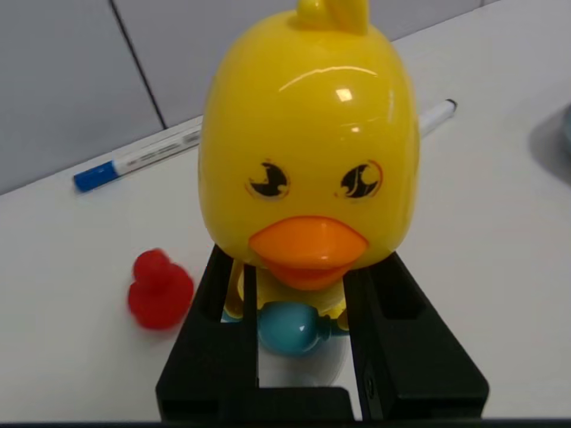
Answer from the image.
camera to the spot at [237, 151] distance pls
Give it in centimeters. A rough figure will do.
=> 7 centimeters
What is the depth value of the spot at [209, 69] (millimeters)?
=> 381 millimeters
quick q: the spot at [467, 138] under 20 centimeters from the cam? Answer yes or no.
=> no
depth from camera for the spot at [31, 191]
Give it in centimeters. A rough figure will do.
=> 36 centimeters
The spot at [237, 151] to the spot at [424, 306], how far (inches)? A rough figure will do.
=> 2 inches
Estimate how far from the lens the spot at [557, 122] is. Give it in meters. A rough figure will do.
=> 0.35 meters
